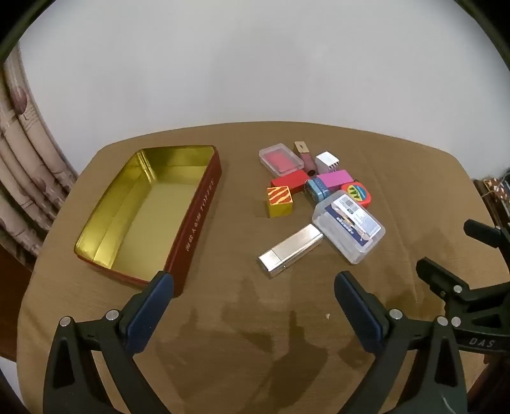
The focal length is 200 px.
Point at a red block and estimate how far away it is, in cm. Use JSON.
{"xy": [290, 181], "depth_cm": 30.2}
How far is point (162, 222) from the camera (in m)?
0.281
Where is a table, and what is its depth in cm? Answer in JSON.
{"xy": [223, 334], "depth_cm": 18.3}
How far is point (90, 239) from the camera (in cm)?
22.6
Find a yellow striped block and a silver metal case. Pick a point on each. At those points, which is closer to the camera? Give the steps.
Yellow striped block: at (280, 201), depth ≈ 26.7 cm
Silver metal case: at (290, 250), depth ≈ 23.1 cm
Compare the depths: 23.1 < 26.7
Closer to the camera: silver metal case
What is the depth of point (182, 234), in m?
0.216
